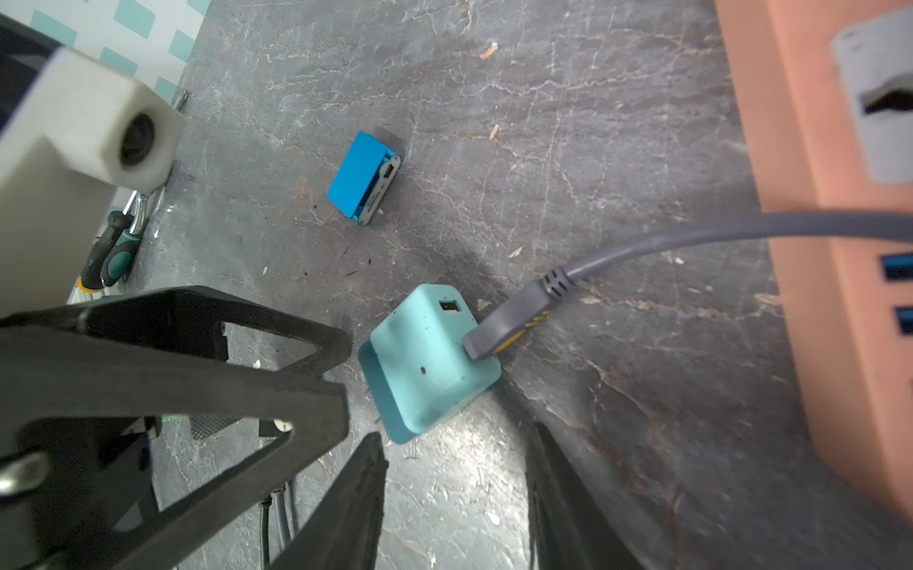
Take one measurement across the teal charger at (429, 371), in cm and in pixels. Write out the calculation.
Real size ≈ 4.2 cm
Opposite edges: (394, 309), (453, 414)
Size in pixels = √((453 − 394)² + (414 − 309)²) = 120 px
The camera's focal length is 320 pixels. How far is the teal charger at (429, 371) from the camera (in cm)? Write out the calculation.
Depth = focal length × real size ÷ size in pixels = 320 × 4.2 ÷ 120 = 11.2 cm
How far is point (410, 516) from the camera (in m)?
0.143
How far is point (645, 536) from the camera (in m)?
0.099
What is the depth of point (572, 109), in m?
0.130
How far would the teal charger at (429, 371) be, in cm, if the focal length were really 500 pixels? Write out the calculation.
Depth = focal length × real size ÷ size in pixels = 500 × 4.2 ÷ 120 = 17.5 cm
